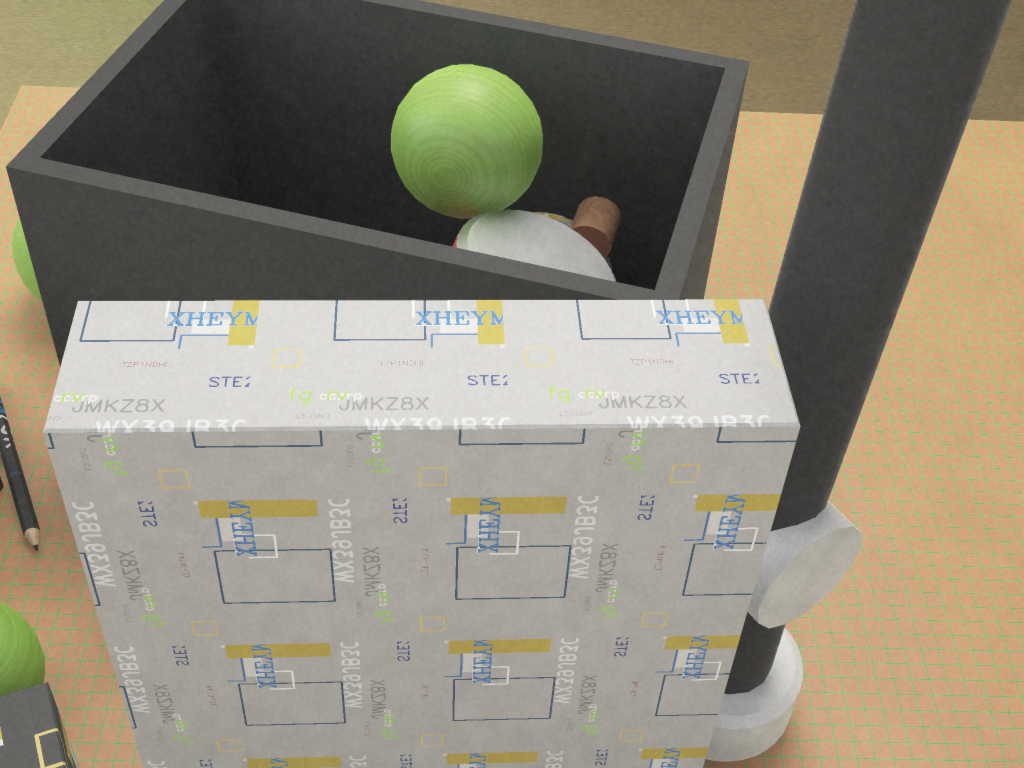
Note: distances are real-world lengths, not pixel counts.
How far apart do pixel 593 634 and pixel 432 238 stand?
41.3cm

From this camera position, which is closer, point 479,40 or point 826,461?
point 826,461

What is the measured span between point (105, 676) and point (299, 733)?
0.176 meters

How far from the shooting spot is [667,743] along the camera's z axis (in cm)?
48.4

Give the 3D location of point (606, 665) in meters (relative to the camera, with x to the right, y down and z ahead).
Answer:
(0.031, 0.094, 0.446)

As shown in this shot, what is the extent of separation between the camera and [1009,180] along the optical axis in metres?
0.906

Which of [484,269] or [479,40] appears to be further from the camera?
[479,40]

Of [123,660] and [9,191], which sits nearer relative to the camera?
[123,660]

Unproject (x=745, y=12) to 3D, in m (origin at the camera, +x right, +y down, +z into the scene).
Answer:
(0.412, -0.655, 2.361)

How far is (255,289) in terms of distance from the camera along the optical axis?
1.961 ft

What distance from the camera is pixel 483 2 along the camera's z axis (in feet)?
7.697

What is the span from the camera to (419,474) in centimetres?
37.3

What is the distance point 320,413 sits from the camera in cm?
36.1

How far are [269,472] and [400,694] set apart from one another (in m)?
0.119

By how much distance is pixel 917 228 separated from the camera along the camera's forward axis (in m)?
0.403

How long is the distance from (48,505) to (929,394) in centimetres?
47.9

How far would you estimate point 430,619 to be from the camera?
0.422 metres
